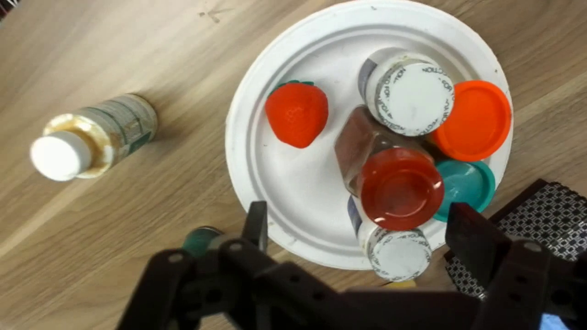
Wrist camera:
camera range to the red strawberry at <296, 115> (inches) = 9.0
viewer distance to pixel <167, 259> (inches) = 4.2
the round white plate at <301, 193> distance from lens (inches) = 11.6
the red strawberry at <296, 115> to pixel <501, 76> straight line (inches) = 5.8
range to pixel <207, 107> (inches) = 10.6
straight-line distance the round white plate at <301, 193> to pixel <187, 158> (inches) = 4.0
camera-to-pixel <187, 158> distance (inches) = 11.3
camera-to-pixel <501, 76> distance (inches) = 9.3
